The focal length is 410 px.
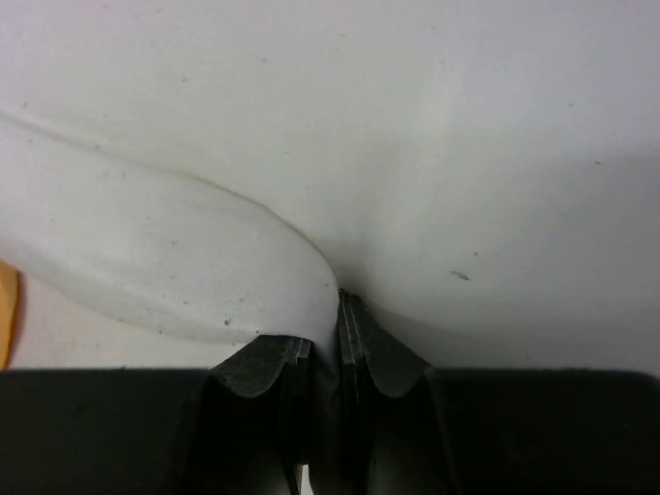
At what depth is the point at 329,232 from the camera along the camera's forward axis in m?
0.14

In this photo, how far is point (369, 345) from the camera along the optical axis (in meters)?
0.09

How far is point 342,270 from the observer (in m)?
0.14

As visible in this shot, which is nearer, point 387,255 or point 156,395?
point 156,395

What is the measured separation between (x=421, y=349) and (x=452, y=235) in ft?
0.13

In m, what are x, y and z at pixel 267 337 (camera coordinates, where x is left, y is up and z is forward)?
(0.014, -0.022, 0.097)

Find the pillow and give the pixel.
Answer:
(309, 155)

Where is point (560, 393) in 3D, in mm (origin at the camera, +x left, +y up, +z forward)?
(-19, -12, 32)

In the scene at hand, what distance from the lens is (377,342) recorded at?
9.4 centimetres

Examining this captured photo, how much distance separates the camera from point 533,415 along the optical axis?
31 millimetres

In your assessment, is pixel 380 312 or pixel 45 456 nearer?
pixel 45 456

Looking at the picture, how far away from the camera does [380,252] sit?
0.13 m

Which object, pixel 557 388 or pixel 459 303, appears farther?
pixel 459 303

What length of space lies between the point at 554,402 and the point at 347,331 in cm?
7.2

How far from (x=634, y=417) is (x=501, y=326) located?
0.10 metres

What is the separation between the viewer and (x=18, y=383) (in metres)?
0.03

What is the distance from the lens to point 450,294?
126 mm

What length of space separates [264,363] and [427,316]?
6.7 cm
